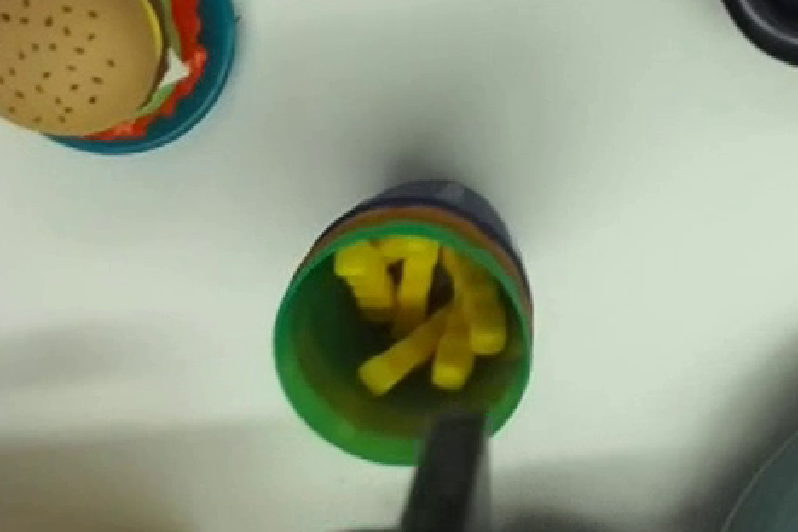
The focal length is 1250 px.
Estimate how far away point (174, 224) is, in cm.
49.0
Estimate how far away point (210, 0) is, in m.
0.450
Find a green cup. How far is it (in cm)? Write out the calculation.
Location: (433, 210)
Edge pixels: (277, 372), (526, 279)
Apparent size = sqrt((526 - 277)^2 + (372 - 279)^2) = 266 px
Actual size ≈ 8.3 cm
Distance from the camera = focal length * actual size / apparent size = 1250 * 8.3 / 266 = 39.0 cm
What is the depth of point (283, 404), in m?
0.516
